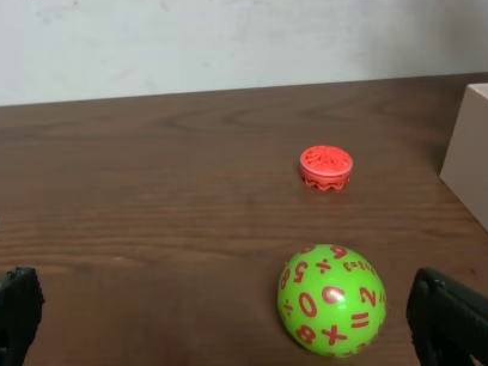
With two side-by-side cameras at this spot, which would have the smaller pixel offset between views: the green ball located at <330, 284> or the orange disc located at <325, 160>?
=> The orange disc.
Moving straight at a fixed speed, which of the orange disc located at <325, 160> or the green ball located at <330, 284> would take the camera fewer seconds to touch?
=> The green ball.
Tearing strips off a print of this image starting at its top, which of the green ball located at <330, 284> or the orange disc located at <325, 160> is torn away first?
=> The orange disc.
